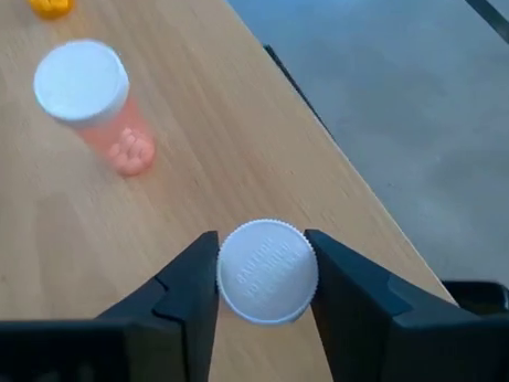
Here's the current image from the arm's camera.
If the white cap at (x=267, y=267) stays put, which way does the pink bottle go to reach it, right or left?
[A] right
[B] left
[A]
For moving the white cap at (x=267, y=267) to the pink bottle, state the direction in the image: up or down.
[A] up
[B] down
[A]
